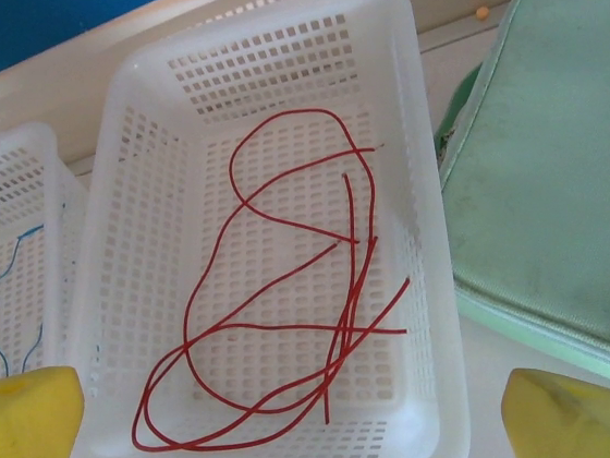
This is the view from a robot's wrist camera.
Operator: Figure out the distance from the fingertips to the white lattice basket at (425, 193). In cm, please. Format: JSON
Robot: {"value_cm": 19.3}
